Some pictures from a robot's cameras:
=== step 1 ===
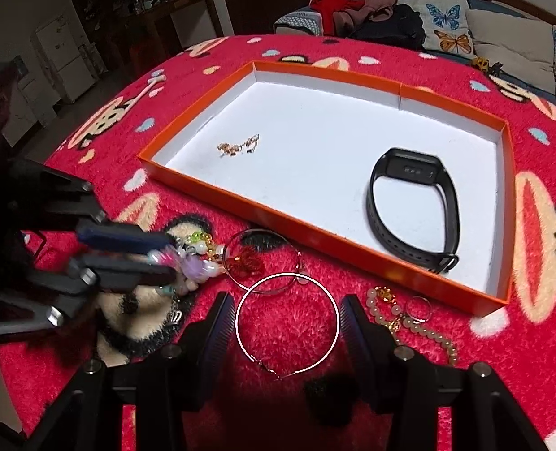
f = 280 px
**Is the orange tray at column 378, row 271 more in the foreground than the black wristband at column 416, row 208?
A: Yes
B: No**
A

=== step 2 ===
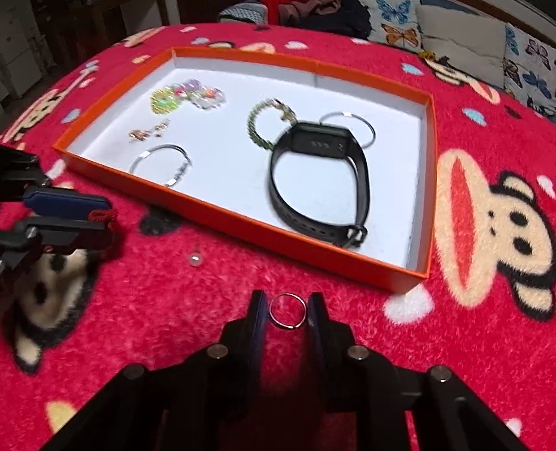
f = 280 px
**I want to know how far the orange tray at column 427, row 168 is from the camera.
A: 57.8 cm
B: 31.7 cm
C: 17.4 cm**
C

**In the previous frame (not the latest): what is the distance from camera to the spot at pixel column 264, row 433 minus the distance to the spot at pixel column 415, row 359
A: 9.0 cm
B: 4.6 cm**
B

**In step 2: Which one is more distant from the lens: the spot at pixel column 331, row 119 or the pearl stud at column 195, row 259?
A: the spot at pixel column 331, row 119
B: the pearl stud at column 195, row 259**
A

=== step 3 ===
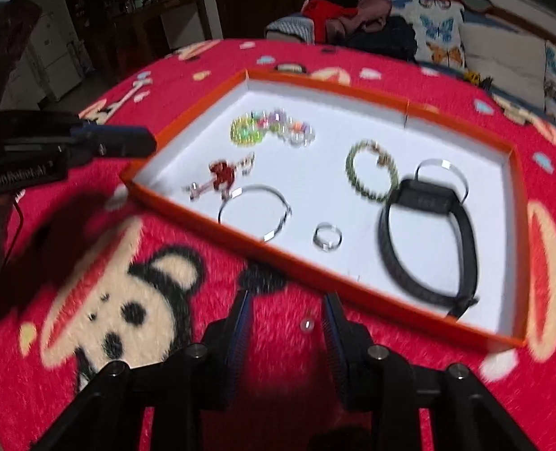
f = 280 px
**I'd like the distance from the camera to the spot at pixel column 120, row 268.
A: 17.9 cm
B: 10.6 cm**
A

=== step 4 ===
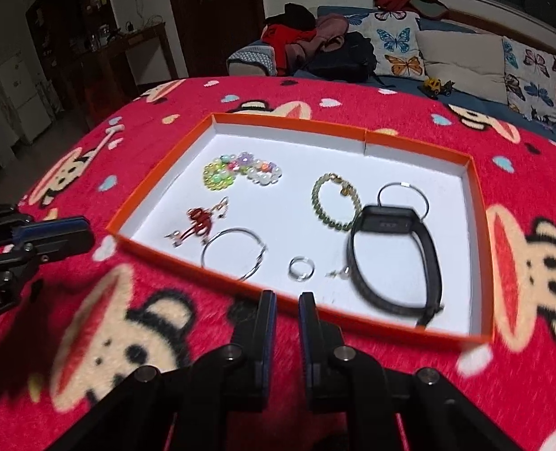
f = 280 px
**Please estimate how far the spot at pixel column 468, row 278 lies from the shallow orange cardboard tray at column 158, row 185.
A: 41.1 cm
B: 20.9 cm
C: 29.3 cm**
C

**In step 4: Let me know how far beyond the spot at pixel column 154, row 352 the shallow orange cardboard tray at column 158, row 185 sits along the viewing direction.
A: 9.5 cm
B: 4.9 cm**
A

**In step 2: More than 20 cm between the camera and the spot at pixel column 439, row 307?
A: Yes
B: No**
B

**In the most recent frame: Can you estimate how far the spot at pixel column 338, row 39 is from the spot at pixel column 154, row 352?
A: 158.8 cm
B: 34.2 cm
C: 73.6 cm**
A

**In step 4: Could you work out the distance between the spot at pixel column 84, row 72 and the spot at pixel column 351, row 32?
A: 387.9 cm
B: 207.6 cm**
B

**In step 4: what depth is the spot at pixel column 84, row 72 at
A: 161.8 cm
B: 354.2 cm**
A

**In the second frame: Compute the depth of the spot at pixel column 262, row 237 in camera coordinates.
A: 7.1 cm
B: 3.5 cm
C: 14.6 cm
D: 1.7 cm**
C

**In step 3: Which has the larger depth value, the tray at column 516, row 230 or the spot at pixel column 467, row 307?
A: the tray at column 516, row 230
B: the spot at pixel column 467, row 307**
A

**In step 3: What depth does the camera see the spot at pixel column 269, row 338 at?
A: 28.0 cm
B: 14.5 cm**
B

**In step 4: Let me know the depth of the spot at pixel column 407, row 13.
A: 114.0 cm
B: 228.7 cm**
A

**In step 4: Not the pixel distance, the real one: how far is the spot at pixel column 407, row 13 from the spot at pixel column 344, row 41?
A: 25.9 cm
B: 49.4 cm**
B

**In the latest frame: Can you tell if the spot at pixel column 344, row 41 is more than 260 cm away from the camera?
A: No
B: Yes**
A

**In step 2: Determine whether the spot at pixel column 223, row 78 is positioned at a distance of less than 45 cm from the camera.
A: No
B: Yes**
B

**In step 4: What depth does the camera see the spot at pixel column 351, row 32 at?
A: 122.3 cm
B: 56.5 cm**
A

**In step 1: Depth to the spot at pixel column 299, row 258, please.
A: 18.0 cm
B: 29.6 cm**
A

